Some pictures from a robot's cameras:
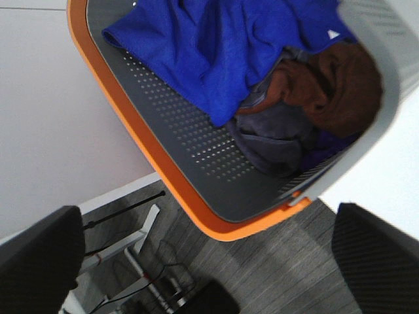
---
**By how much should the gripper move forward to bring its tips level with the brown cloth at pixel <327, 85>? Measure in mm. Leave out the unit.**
279

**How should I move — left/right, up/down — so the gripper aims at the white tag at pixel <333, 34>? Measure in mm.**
147 to the right and 56 up

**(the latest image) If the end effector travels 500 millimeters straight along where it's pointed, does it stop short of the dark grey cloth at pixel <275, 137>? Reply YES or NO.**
NO

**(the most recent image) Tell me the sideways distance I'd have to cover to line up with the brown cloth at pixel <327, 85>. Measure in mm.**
145 to the right

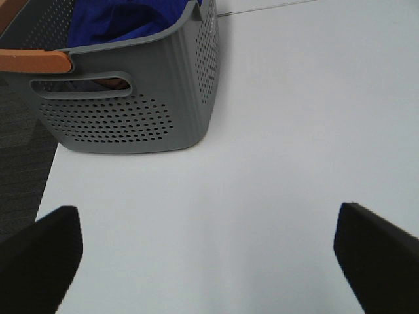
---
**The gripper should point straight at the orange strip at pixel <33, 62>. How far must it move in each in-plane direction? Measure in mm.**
176 to the left and 31 up

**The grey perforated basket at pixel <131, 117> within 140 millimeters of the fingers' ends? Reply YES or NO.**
NO

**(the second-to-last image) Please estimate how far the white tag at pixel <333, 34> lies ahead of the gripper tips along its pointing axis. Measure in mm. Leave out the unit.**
288

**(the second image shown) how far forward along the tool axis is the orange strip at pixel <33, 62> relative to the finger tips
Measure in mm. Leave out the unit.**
243

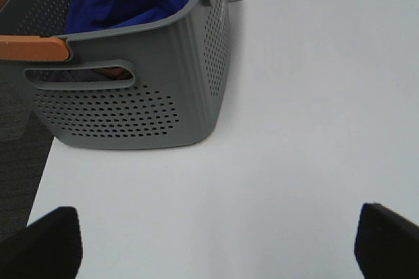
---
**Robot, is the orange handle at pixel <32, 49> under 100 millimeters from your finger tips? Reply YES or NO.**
NO

